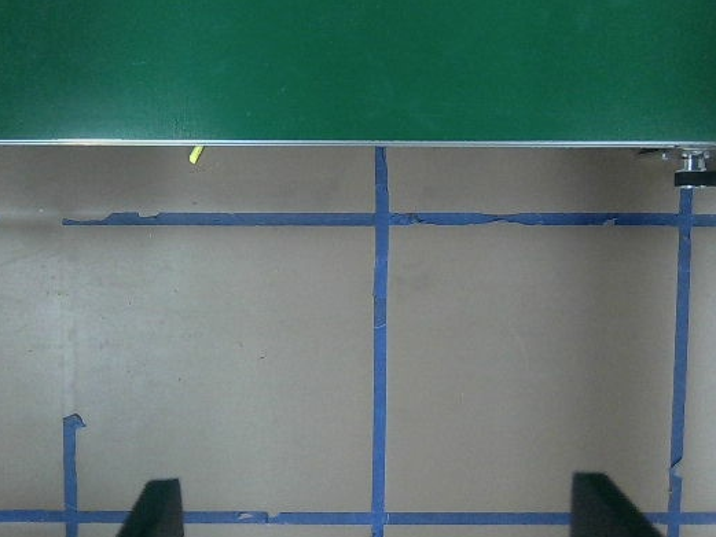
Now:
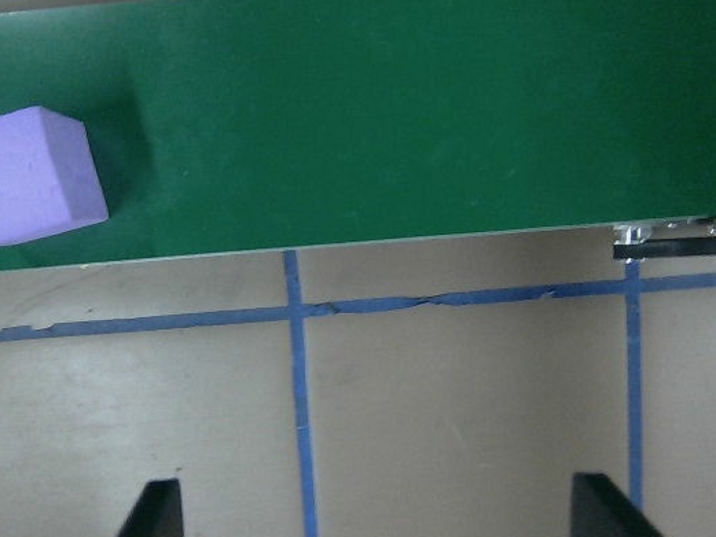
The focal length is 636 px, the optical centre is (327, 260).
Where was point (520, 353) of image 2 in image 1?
[582, 273]
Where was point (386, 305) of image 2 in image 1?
[466, 219]
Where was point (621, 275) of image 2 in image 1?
[676, 209]
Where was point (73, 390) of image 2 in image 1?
[171, 276]
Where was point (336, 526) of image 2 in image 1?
[401, 423]
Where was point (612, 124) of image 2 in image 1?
[690, 55]
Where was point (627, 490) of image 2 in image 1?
[670, 408]
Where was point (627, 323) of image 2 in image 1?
[679, 253]
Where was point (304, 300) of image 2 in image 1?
[391, 208]
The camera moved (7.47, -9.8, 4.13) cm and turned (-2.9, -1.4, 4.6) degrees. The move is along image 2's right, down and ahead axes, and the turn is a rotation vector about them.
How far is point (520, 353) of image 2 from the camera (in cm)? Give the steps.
Same point in image 1: (582, 273)
Lens distortion: small
With the camera's turn undone = (582, 273) rotated by (2.9, 1.4, -4.6) degrees = (599, 219)
Shift in y = 219 - 353 = -134 px
Pixels from centre = 219 - 260 = -41 px
Depth = (focal length * move down - pixels from centre * move ahead) / shift = (636 * (-9.8) - (-41) * 4.13) / (-134) = (-6232.8 - (-169.33)) / (-134) = -6063.47 / (-134) = 45.2 cm
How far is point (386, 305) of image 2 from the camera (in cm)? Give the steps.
Same point in image 1: (466, 219)
Lens distortion: small
With the camera's turn undone = (466, 219) rotated by (2.9, 1.4, -4.6) degrees = (478, 174)
Shift in y = 174 - 305 = -131 px
Pixels from centre = 174 - 260 = -86 px
Depth = (focal length * move down - pixels from centre * move ahead) / shift = (636 * (-9.8) - (-86) * 4.13) / (-131) = (-6232.8 - (-355.18)) / (-131) = -5877.62 / (-131) = 44.9 cm
